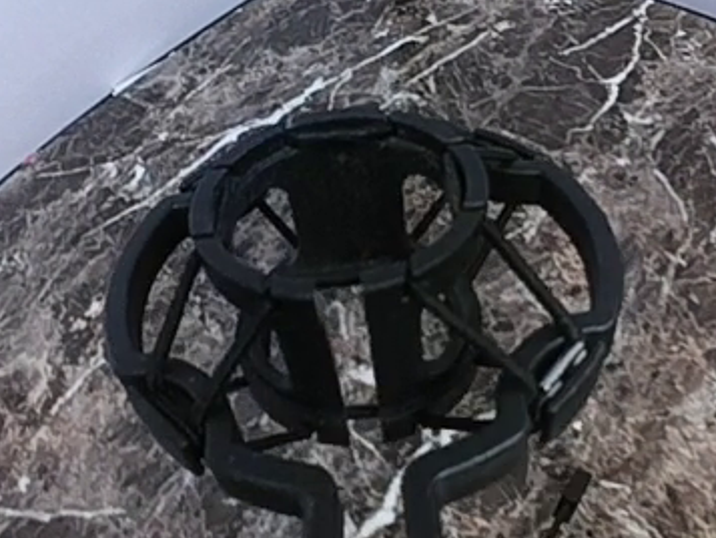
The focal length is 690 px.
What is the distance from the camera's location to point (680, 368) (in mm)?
292

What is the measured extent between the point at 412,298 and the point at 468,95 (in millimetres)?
353

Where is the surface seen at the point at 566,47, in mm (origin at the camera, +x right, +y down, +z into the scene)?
(147, -158, 457)

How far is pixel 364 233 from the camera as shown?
147 millimetres

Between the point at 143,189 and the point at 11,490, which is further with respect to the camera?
the point at 143,189

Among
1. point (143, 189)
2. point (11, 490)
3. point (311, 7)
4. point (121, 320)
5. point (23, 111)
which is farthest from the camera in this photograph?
point (311, 7)

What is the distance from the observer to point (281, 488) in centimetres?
9.8

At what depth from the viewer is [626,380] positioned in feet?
0.963

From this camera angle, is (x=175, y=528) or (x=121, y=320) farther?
(x=175, y=528)

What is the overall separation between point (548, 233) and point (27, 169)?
37.0 cm

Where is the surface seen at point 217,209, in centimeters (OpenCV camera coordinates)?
(-2.7, -1.1, 13.0)

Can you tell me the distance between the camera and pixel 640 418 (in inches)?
11.06

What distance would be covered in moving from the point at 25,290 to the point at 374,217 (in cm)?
32.6

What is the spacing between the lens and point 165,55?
1.859 feet

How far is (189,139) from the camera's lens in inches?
17.91

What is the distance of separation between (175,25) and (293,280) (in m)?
0.519

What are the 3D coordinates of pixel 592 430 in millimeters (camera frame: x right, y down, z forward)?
(101, 71, 282)

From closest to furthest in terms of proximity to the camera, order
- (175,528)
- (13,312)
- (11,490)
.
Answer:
(175,528) → (11,490) → (13,312)

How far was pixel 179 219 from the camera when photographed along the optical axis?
0.136 m

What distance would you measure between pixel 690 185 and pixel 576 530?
0.212 metres

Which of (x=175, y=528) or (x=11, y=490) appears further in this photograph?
(x=11, y=490)

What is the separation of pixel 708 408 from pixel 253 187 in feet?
0.777

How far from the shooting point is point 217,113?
1.536 feet
